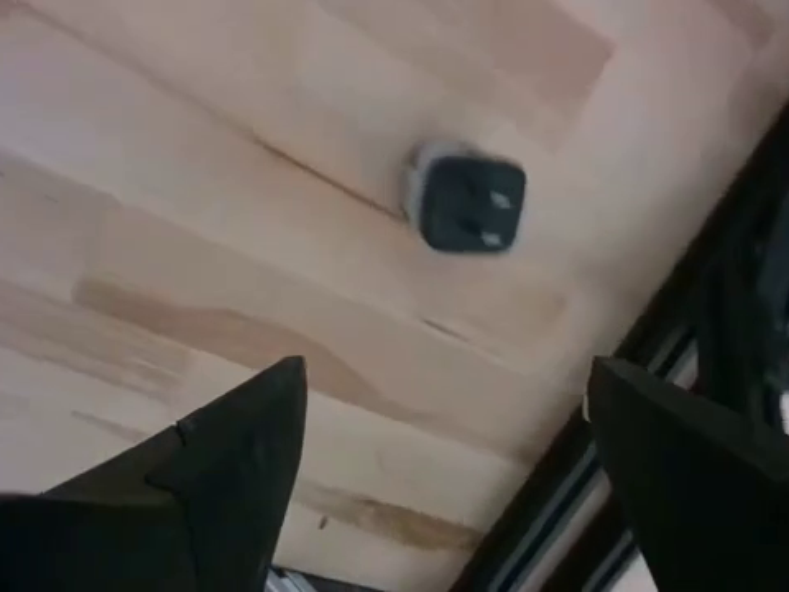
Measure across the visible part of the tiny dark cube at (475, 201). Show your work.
True span ≈ 4.3 cm
Opposite edges: (403, 187), (521, 210)
Span in pixels = √((521 - 403)² + (210 - 187)²) = 120 px
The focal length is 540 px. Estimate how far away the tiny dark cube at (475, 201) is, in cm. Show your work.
Depth = focal length × true span / span in pixels = 540 × 4.3 / 120 = 19.4 cm
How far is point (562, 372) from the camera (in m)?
0.243
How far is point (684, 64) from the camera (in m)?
0.204
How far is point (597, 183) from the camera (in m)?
0.216
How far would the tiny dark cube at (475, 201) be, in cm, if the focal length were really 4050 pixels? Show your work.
Depth = focal length × true span / span in pixels = 4050 × 4.3 / 120 = 145.1 cm
